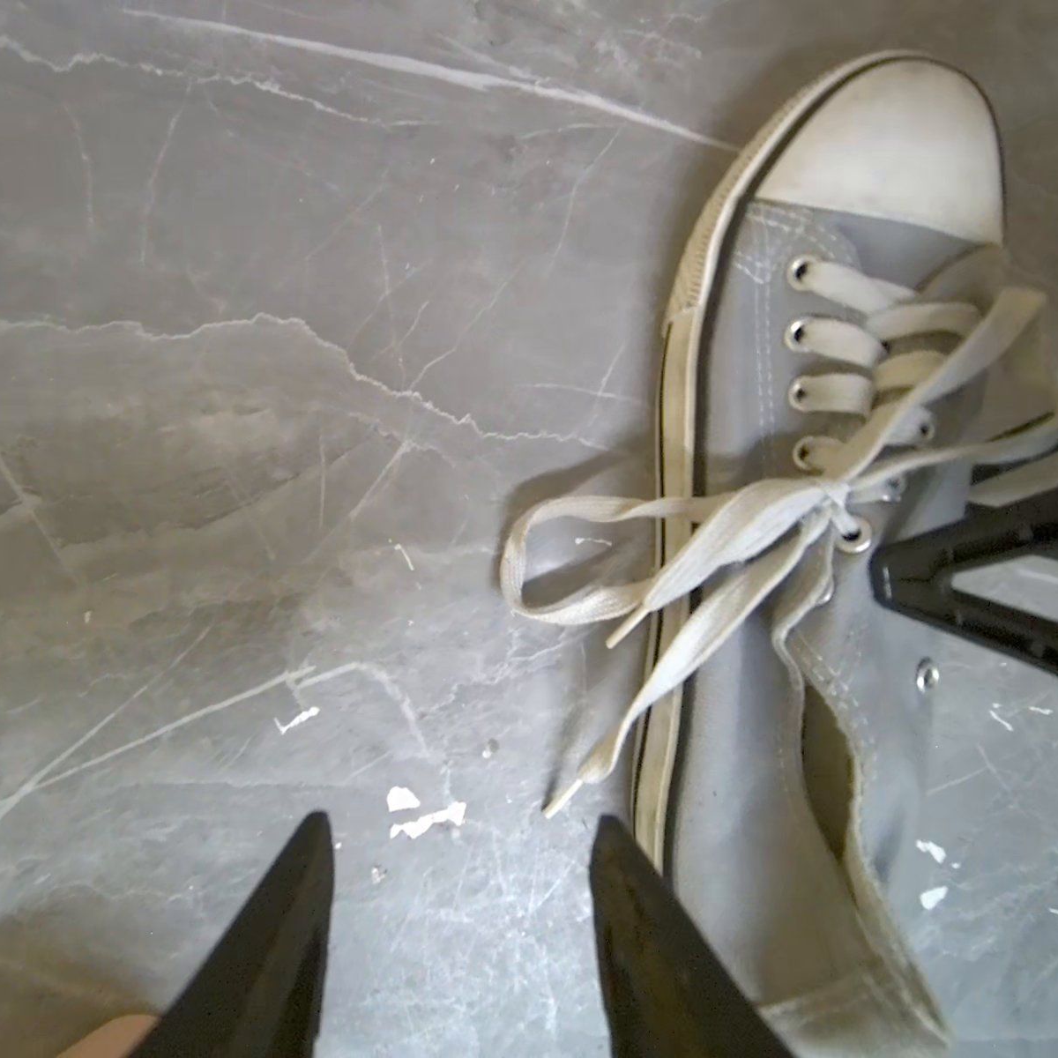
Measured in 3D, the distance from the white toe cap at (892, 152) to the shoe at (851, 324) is 0.054 meters.
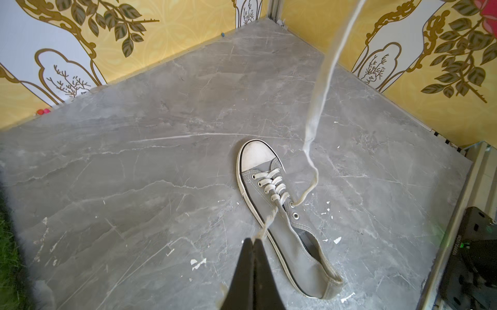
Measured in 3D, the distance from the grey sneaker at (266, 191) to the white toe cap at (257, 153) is 0.067 meters.
